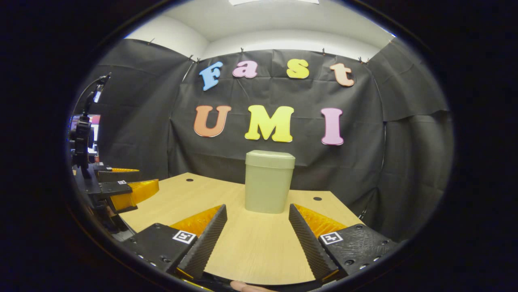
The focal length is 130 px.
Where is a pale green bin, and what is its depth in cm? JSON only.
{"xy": [270, 165], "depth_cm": 50.1}
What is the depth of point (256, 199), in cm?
52.9
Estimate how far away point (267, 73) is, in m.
0.949
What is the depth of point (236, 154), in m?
0.964
